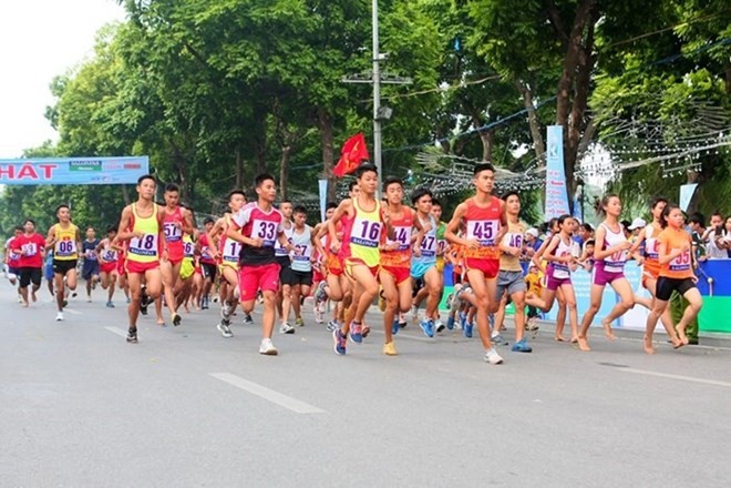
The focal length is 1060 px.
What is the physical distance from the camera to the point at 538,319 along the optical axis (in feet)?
60.0

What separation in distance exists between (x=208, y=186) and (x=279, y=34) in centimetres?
2349

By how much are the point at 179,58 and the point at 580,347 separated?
820 inches

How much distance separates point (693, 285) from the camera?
12086 millimetres

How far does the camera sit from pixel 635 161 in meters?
29.7

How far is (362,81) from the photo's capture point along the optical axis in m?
29.6

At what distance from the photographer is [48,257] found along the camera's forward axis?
103ft

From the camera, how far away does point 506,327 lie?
55.9 feet

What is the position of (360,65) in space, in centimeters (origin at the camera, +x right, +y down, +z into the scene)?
(-15, -526, 3133)

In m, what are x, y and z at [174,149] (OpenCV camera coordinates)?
(-8.19, -4.06, 45.38)

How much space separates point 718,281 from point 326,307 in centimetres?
929

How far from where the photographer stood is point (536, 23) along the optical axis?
1859 cm

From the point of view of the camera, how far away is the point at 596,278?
42.1 feet

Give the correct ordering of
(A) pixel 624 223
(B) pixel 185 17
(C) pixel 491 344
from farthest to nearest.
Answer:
(B) pixel 185 17 → (A) pixel 624 223 → (C) pixel 491 344

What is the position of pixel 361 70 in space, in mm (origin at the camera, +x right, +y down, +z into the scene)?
(-115, -5140, 31406)

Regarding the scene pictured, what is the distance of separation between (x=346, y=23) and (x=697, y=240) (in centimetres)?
1815

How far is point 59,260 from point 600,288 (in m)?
9.82

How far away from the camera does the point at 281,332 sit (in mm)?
15070

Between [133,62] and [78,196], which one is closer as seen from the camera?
[133,62]

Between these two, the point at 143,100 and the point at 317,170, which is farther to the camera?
the point at 317,170

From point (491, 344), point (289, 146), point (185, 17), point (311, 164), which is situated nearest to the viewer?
point (491, 344)

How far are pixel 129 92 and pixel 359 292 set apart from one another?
3068 centimetres

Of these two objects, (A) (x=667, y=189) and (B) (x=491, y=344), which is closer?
(B) (x=491, y=344)
